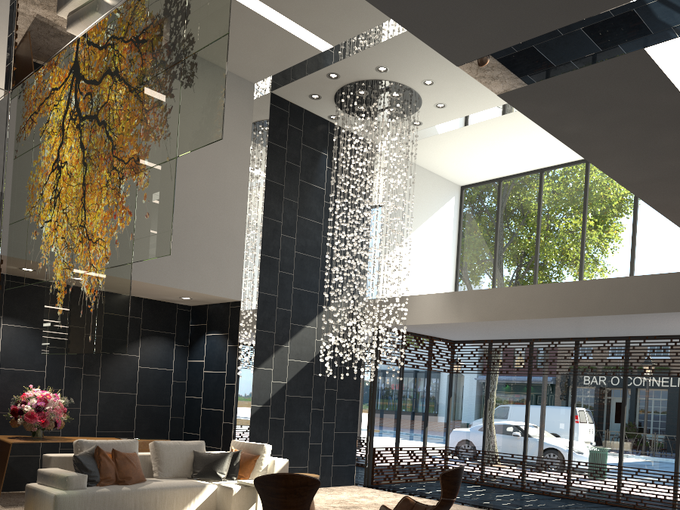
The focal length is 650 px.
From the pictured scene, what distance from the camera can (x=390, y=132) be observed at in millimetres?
11476

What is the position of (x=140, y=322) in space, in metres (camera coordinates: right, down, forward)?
(-2.95, 1.00, 9.72)

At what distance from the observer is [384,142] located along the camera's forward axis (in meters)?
11.9

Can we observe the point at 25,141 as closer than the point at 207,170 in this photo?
Yes

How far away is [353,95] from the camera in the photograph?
1028 centimetres

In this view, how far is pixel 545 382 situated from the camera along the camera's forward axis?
11.4m

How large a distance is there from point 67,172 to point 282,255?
17.1ft

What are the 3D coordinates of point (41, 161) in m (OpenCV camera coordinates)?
(-2.38, -0.72, 5.52)

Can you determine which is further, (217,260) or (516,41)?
(217,260)

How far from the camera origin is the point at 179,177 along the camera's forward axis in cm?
904

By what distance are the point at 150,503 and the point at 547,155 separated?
890cm

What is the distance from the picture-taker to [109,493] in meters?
6.13

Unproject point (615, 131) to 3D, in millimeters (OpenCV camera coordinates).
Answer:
(1310, -568, 3278)

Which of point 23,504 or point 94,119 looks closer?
point 94,119

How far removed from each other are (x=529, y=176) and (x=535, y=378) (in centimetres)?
379

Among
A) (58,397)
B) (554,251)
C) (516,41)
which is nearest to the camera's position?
(516,41)

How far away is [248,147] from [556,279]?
230 inches

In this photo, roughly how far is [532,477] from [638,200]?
16.4 ft

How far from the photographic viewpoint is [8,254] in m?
5.80

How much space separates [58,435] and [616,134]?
7.97m

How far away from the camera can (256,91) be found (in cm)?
1018

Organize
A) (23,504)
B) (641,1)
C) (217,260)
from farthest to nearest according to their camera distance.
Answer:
(217,260)
(23,504)
(641,1)

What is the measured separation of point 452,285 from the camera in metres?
13.2
